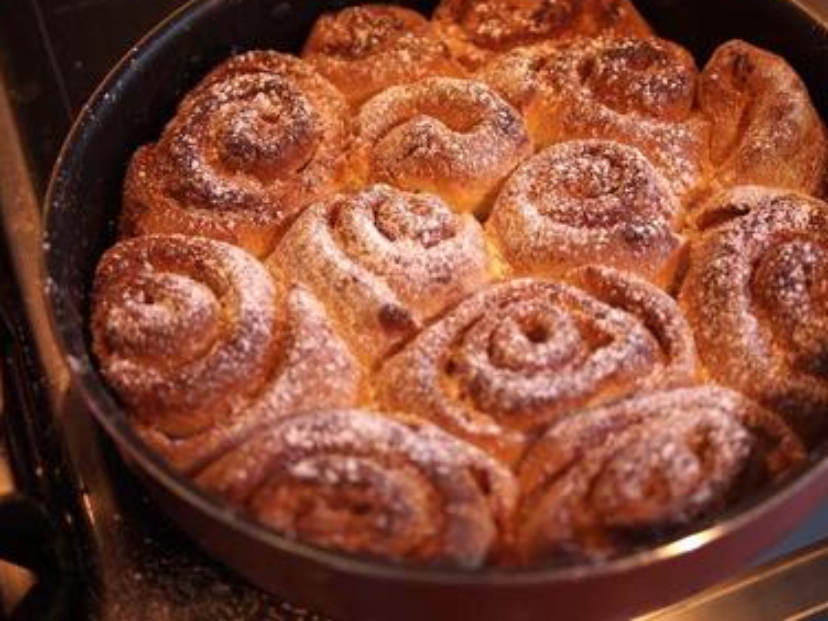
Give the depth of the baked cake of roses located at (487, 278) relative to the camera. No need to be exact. around 60 cm
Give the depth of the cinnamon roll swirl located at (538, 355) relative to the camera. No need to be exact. around 55 cm
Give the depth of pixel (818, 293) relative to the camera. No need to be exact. around 58 cm
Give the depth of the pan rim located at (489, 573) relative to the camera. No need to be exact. around 50 cm
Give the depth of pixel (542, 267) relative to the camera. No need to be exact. around 59 cm
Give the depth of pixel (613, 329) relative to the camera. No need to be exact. around 56 cm
